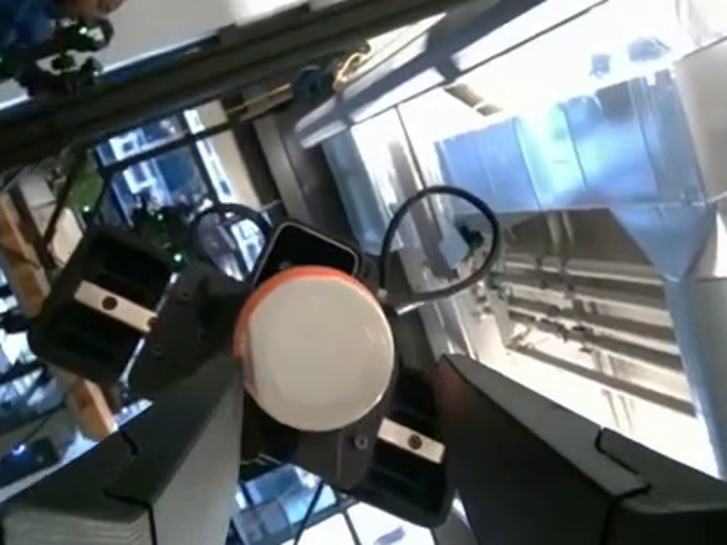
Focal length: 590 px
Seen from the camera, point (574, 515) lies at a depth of 7 centimeters.
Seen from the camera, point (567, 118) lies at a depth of 228 centimeters.
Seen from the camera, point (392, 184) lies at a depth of 366 centimeters.
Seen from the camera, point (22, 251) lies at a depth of 137 centimeters.
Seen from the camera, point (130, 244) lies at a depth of 24 centimeters.
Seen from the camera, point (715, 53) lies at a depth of 184 centimeters.
